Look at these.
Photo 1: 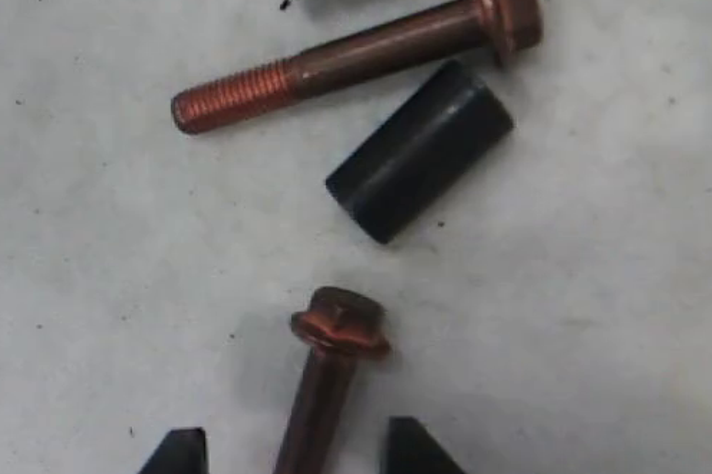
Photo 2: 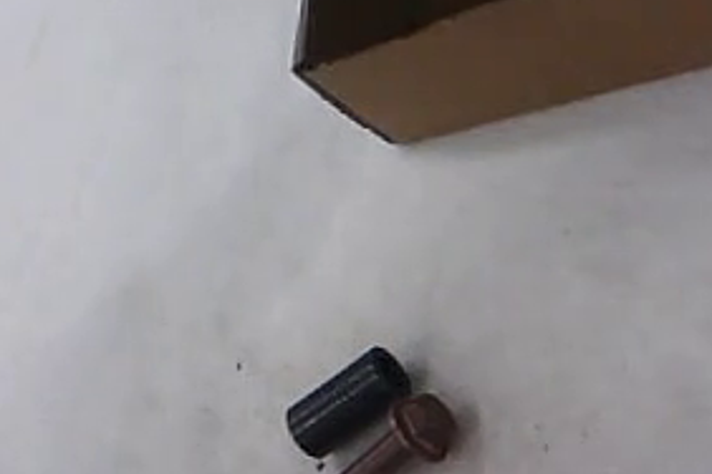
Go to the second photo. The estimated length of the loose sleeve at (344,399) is 3.6 cm.
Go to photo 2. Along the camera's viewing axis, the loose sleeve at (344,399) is 34.3 cm out.
